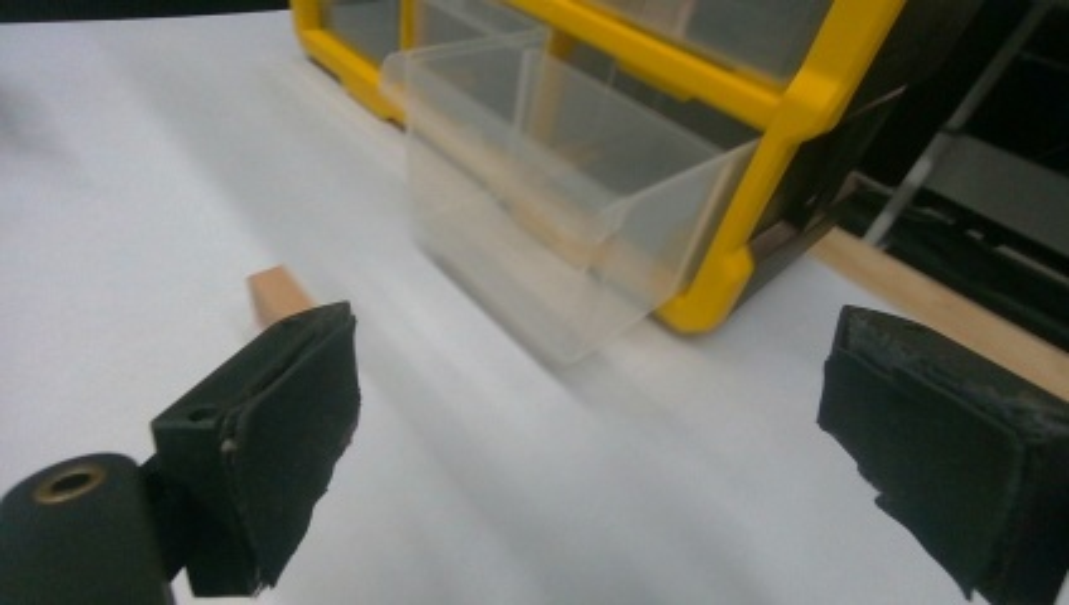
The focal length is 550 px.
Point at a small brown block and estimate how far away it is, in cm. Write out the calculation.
Location: (281, 298)
Opposite edges: (252, 303), (296, 285)
Span in pixels = √((296 - 252)² + (303 - 285)²) = 48 px
Actual span ≈ 2.0 cm
Depth = focal length × actual span / span in pixels = 550 × 2.0 / 48 = 22.9 cm
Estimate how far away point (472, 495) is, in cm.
19.4
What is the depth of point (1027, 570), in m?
0.061
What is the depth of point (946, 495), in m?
0.068
